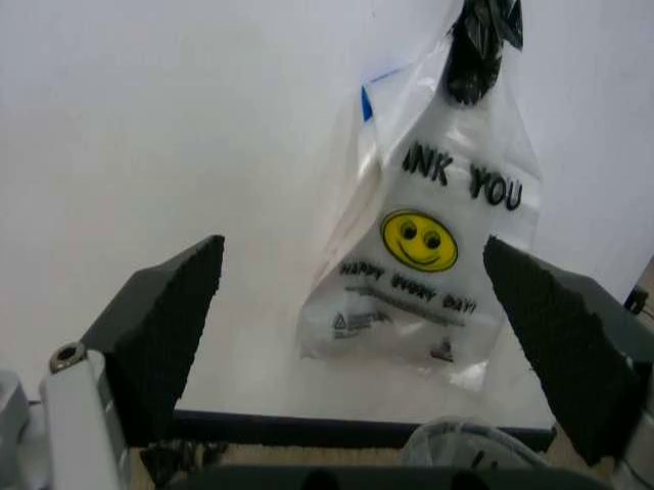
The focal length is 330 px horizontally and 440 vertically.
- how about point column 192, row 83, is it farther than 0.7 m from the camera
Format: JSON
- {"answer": false}
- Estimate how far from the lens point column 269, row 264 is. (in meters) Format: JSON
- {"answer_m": 0.484}
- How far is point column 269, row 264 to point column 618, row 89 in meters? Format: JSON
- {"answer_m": 0.546}
